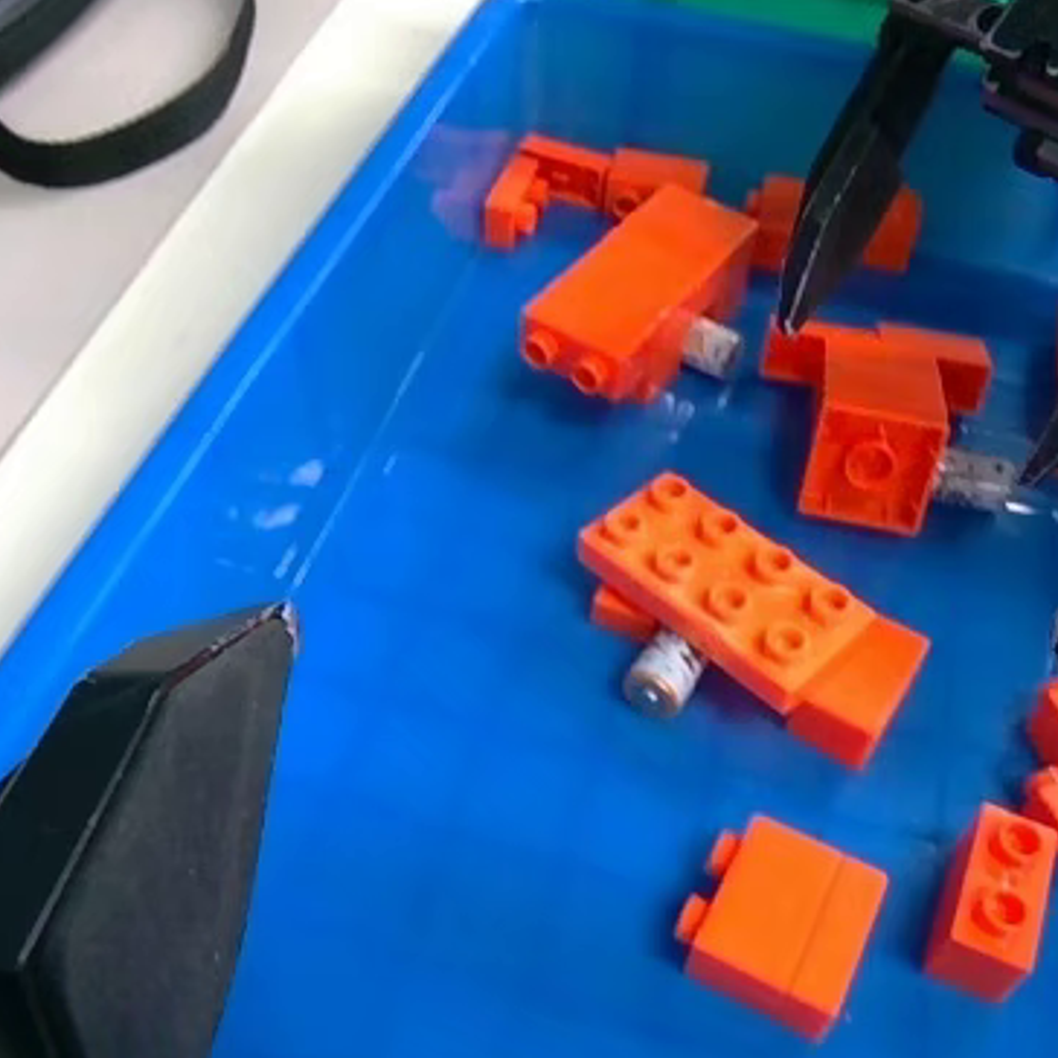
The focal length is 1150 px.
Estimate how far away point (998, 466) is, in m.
0.284
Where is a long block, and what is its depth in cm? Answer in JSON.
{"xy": [757, 606], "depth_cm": 24.0}
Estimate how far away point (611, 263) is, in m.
0.296
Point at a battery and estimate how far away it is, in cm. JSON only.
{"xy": [978, 478], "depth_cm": 28.1}
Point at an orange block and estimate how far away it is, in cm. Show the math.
Position in the image: (876, 443)
Opposite edges: (862, 524), (895, 359)
Apparent size = sqrt((895 - 862)^2 + (524 - 359)^2) = 168 px
Actual size: about 4.2 cm
Depth = focal length * actual size / apparent size = 1150 * 4.2 / 168 = 28.8 cm
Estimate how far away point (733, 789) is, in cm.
23.7
